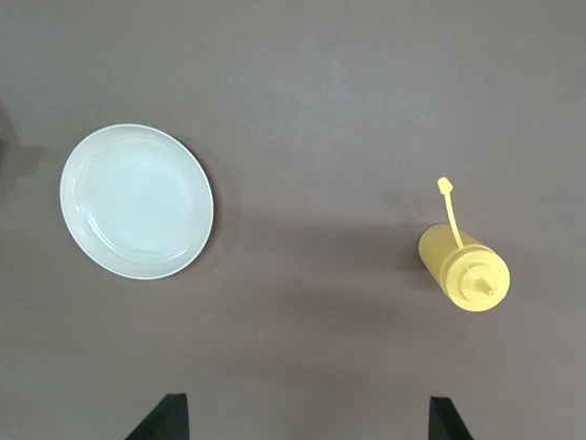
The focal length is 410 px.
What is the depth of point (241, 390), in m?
0.61
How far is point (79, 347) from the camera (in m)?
0.60
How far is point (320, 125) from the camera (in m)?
0.52
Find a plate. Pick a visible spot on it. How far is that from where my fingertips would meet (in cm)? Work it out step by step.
Where the fingertips would meet: pixel (312, 406), depth ≈ 16.4 cm
Plate: pixel (137, 202), depth ≈ 54.2 cm
Forward = object depth - fingertip depth = 54.2 - 16.4 = 37.8 cm
Right of the fingertips ≈ -25.7 cm
Down from the fingertips ≈ -13.2 cm
Total distance = √(forward² + right² + down²) = √(37.8² + (-25.7)² + (-13.2)²) = 47.6 cm
